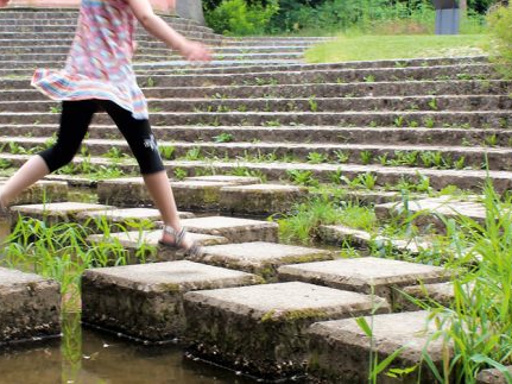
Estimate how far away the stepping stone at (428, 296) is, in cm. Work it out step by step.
Edge pixels: (395, 300), (454, 293)
Real size ≈ 19.6 cm
Size in pixels = sqrt((454 - 395)^2 + (300 - 293)^2) = 59 px
Focal length ≈ 1020 px
Distance = focal length * real size / size in pixels = 1020 * 19.6 / 59 = 338.8 cm
